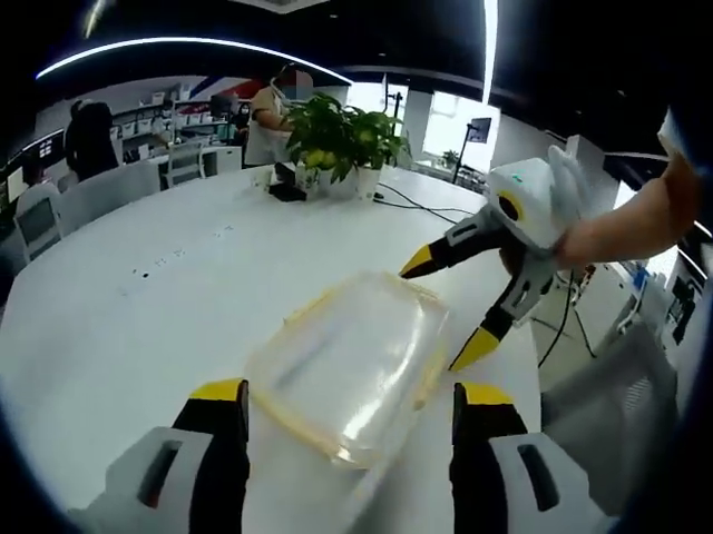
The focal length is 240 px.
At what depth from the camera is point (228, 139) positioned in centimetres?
314.6

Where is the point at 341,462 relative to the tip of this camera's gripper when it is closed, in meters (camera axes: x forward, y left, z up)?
(0.020, 0.005, -0.097)

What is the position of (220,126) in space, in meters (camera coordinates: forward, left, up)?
(2.974, 2.262, 2.585)

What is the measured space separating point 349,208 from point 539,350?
6.037 feet

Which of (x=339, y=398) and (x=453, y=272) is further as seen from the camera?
(x=453, y=272)

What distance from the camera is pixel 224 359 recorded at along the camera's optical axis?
204mm

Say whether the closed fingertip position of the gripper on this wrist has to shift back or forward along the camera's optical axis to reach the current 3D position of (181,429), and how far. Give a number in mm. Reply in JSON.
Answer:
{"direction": "back", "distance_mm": 76}

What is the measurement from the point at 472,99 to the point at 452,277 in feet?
20.019

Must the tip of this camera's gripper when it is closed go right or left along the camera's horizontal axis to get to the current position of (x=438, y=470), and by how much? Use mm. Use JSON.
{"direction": "right", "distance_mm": 77}

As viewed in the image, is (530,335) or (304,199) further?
(304,199)

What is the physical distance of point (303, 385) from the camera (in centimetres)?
19.7

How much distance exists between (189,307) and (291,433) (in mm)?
202

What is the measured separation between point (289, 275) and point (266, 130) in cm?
134.4

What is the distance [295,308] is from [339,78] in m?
6.893

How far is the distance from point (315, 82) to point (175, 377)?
7.201 metres

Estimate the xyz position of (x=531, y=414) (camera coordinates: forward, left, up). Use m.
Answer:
(0.180, -0.214, -0.164)

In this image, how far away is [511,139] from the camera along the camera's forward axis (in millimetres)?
3755

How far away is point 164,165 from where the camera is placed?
190.5 cm

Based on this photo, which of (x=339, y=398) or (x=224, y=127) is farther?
(x=224, y=127)

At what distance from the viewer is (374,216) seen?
0.609 metres

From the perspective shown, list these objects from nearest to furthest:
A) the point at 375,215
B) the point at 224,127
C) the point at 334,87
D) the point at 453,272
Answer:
1. the point at 453,272
2. the point at 375,215
3. the point at 224,127
4. the point at 334,87

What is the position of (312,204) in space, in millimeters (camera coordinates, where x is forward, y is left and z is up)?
(626, 108, 200)

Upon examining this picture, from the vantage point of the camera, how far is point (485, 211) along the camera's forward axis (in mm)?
204

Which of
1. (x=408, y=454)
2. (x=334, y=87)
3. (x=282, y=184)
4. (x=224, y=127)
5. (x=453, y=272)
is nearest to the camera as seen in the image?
(x=408, y=454)

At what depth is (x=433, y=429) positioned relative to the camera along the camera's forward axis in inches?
6.86

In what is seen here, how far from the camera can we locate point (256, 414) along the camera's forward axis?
166 millimetres

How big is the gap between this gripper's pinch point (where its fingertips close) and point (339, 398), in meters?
0.090
